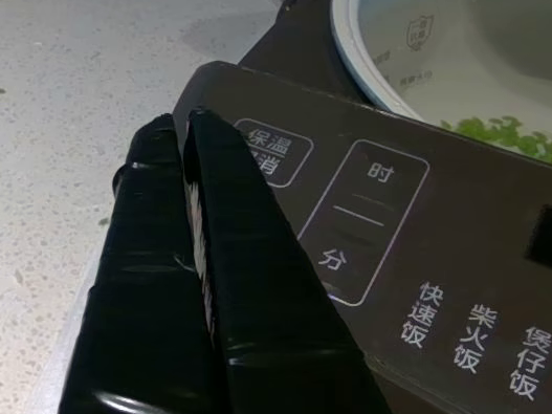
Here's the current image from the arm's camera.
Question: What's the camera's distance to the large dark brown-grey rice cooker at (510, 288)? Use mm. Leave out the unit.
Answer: 160

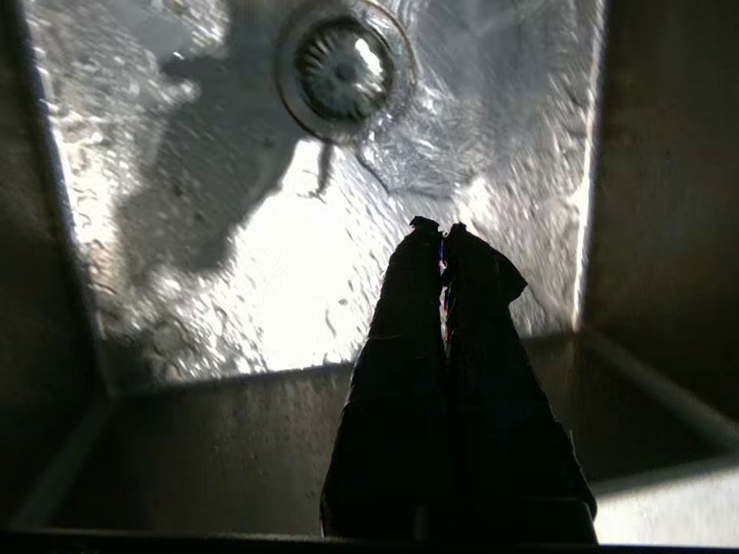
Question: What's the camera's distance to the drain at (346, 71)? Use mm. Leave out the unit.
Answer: 422

